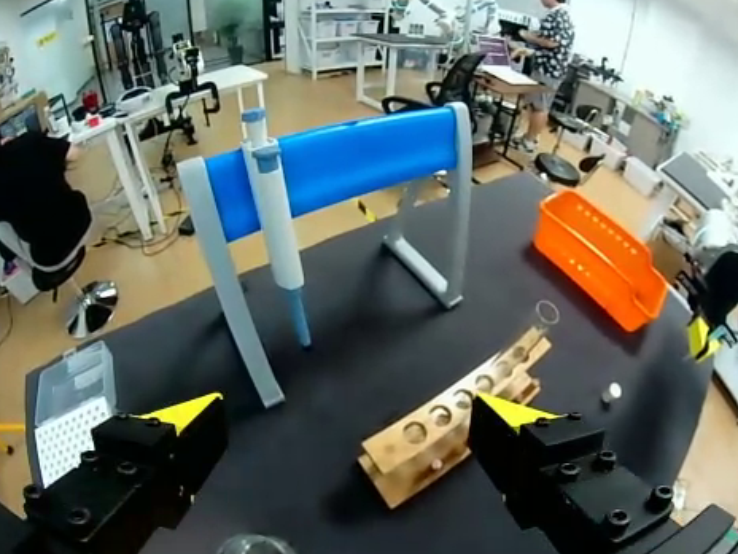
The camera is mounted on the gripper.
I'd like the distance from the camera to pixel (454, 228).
roughly 0.42m
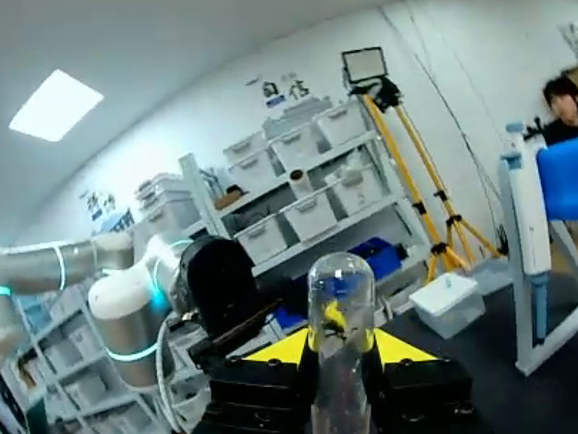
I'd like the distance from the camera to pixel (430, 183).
roughly 2.18m
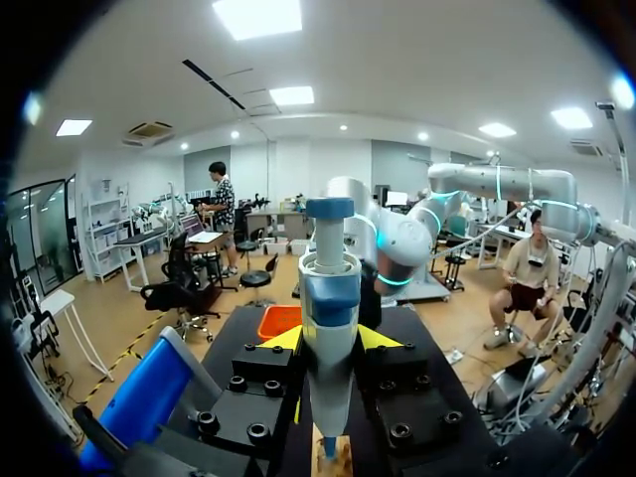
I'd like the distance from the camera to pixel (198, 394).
roughly 0.35m
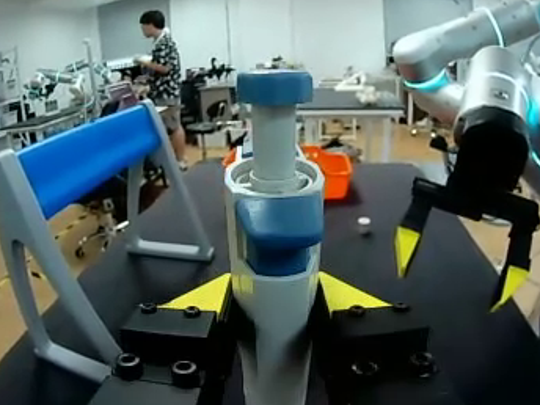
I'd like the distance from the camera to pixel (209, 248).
roughly 0.57m
